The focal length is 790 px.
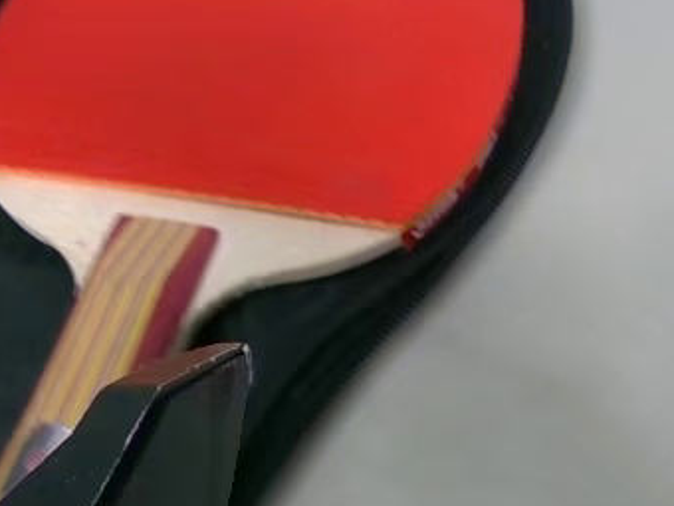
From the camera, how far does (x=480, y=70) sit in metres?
0.200

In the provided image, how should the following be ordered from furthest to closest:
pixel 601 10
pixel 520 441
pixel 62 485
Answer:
pixel 601 10, pixel 520 441, pixel 62 485

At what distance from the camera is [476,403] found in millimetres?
172

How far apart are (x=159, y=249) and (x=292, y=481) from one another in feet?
0.198

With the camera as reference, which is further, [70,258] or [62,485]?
[70,258]

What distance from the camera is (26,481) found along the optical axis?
0.069 metres

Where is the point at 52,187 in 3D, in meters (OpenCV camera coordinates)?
(-0.070, -0.016, 0.202)

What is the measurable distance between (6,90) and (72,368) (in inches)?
3.66

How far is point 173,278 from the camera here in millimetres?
178

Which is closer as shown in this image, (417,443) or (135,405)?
(135,405)

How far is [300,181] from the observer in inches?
7.52

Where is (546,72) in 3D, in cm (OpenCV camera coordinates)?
(5.5, -4.7, 20.2)

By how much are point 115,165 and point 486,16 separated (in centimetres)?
10.4

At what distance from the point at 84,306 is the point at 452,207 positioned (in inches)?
3.41

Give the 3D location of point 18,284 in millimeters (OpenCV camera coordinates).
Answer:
(-77, 8, 198)

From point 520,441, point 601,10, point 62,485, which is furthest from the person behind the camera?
point 601,10

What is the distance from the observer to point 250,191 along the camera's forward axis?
19.2 cm

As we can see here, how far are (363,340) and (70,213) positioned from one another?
79mm

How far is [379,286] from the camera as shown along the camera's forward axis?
18.0 cm

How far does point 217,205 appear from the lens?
0.191m

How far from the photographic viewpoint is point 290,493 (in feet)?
0.555

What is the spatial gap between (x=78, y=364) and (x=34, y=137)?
72 millimetres
